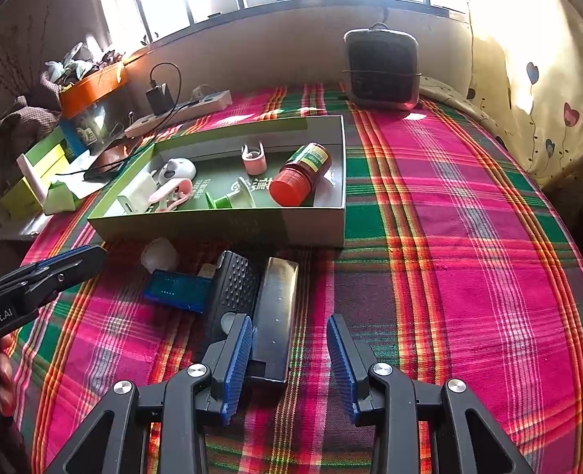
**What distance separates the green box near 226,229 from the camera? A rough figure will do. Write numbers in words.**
Seventeen centimetres.

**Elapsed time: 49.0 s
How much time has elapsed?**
49.0 s

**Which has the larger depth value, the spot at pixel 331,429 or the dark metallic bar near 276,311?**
The dark metallic bar near 276,311.

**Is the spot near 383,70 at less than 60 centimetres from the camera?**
Yes.

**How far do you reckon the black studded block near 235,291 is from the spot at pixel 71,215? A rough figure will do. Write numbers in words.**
Thirty-seven centimetres.

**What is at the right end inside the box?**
A small jar with a red lid

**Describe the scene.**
A table with a colourful plaid cloth holds an open box of small items, with several small objects lying in front of it. Black gripper fingers reach in from the bottom of the picture. Behind the table are a window and a pale curtain with heart shapes.

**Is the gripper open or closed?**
Open

